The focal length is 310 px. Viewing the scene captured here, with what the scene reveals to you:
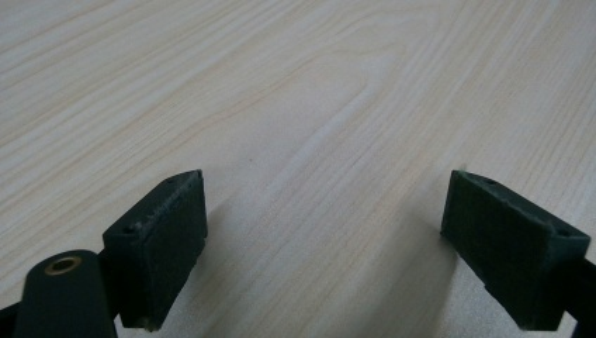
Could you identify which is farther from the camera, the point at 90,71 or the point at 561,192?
the point at 90,71

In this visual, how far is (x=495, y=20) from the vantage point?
6.11 inches

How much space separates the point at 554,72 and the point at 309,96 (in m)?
0.112

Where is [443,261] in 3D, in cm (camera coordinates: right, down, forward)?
(4.7, 3.0, 9.8)

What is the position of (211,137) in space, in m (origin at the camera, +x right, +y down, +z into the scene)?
(-0.034, -0.013, 0.121)

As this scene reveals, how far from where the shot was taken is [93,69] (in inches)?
5.48

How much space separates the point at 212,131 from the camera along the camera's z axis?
0.401 ft

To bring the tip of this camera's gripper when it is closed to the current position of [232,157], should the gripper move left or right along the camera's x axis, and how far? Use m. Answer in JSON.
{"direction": "left", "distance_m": 0.035}

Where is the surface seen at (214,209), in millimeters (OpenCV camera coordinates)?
(-29, 14, 107)

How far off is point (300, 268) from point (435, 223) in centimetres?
4.8

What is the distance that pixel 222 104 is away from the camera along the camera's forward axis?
0.129m

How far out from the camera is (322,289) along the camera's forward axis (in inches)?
3.70

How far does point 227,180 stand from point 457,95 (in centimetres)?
10.3

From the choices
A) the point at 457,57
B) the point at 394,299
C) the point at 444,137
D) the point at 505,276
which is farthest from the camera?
the point at 457,57

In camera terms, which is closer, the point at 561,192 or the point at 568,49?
the point at 561,192

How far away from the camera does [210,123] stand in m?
0.124

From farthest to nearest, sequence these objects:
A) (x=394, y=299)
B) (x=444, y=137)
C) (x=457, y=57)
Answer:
(x=457, y=57) → (x=444, y=137) → (x=394, y=299)

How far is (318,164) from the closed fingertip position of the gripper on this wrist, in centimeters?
1.0

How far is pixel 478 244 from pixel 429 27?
119 mm

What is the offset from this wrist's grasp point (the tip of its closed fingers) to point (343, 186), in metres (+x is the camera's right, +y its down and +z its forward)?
(0.007, -0.001, -0.003)

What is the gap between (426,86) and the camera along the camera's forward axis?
5.25 inches

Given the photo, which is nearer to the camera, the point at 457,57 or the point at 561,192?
the point at 561,192

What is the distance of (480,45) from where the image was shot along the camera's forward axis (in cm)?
14.6

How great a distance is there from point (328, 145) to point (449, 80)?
0.065 metres

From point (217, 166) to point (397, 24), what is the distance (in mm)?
115

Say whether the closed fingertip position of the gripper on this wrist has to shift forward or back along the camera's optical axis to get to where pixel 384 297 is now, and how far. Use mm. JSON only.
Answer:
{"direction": "back", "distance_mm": 21}

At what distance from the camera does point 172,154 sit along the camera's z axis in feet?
0.385
